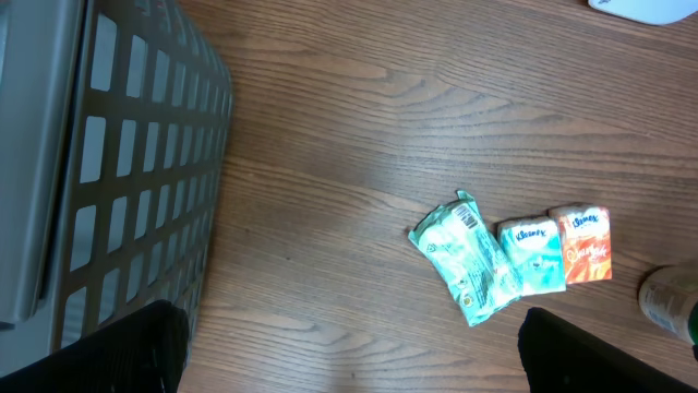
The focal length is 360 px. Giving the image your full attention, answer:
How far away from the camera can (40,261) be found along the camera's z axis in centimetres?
10.0

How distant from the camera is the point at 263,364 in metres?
0.405

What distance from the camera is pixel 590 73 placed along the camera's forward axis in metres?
0.356

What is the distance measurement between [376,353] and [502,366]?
0.144m

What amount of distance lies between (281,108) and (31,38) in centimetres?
27.9

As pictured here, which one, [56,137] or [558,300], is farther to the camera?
[558,300]

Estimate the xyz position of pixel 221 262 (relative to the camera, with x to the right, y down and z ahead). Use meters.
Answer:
(-0.142, 0.071, 0.388)

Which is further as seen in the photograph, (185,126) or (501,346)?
(501,346)

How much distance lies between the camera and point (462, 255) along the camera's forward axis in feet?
1.176

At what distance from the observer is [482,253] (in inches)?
14.00

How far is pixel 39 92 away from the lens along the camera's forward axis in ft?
0.300

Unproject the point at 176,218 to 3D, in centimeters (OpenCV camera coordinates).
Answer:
(-12.0, 1.4, 24.1)

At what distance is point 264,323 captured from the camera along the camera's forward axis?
1.305 feet

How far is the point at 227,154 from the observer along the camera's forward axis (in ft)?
1.218

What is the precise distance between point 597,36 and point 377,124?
0.774 feet

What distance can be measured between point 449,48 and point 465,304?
25.9cm

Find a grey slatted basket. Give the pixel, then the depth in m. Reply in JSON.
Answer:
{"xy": [121, 164], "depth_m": 0.156}
